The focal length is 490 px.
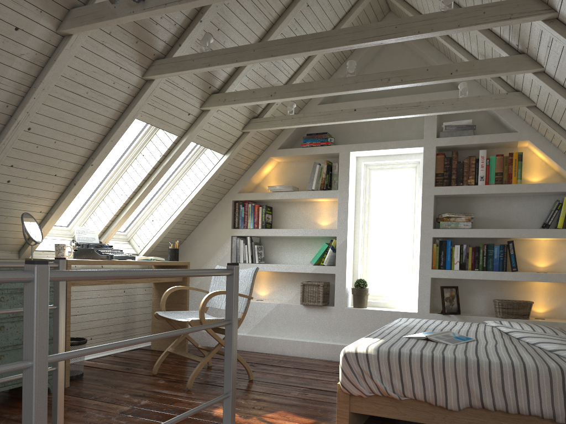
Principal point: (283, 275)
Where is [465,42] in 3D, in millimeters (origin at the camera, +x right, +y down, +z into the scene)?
(1185, -1512, 3152)

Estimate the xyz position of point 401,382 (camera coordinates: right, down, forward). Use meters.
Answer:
(0.51, 0.47, 2.11)

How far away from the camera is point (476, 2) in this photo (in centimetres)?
251

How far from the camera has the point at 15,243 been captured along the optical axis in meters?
3.23

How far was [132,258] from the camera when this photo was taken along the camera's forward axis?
3589 millimetres

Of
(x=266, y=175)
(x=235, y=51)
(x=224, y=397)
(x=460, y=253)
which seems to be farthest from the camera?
(x=266, y=175)

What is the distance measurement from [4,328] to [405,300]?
3029 mm

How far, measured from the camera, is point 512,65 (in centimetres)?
258

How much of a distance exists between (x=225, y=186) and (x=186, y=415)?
3.30 meters

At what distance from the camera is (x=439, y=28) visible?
7.07 ft

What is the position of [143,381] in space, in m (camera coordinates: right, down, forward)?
(-0.93, 0.72, 3.26)

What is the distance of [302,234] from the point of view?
429cm

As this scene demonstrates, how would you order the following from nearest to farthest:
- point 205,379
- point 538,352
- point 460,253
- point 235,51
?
point 538,352 < point 235,51 < point 205,379 < point 460,253

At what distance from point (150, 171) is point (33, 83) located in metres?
1.21

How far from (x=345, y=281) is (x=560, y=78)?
7.08 ft

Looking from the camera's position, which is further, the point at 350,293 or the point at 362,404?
the point at 350,293

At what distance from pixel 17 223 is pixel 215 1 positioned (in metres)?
1.98

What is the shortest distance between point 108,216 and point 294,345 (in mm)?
1871

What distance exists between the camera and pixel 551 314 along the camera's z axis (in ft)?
12.1

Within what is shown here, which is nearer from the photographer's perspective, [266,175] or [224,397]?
[224,397]

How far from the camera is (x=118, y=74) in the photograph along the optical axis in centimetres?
269

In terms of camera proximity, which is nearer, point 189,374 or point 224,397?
point 224,397

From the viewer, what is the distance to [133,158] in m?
3.61
